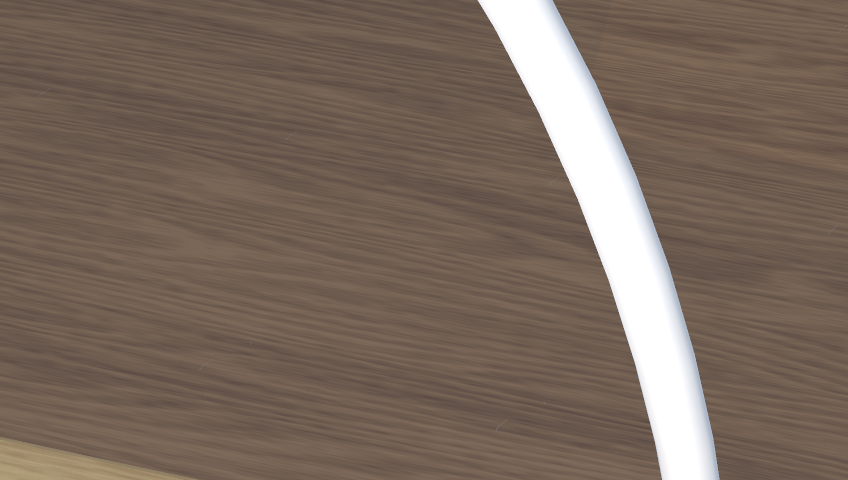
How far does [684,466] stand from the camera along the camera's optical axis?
0.670 ft

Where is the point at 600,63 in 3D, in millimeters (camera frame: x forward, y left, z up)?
(1732, -250, 250)

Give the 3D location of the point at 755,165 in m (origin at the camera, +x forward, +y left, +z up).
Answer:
(1.627, -0.442, 0.099)

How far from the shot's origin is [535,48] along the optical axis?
179 millimetres

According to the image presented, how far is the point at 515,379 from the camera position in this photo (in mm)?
1451

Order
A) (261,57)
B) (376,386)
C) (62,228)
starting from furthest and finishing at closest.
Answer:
(261,57)
(62,228)
(376,386)

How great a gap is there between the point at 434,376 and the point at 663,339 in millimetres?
1272

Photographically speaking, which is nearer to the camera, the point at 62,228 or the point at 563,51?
the point at 563,51

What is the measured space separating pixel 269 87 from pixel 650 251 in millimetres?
1563

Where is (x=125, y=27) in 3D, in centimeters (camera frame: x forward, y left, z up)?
(178.3, 43.6, 31.0)

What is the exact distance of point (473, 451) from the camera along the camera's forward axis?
1400 millimetres

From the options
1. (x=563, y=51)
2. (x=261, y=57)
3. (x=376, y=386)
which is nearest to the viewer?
(x=563, y=51)

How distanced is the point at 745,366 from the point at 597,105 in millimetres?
1337

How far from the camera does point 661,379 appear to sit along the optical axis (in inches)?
7.67

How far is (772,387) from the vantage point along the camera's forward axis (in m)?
1.441

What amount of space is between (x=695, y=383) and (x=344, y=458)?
1.229 metres

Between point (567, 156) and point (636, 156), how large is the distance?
1.482 m

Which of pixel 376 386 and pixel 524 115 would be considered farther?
pixel 524 115

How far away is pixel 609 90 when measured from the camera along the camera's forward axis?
1704 mm

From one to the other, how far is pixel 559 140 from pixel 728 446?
1286 mm

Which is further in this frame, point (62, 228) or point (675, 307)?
point (62, 228)

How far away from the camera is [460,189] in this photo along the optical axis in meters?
1.610

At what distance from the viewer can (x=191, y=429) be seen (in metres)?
1.420
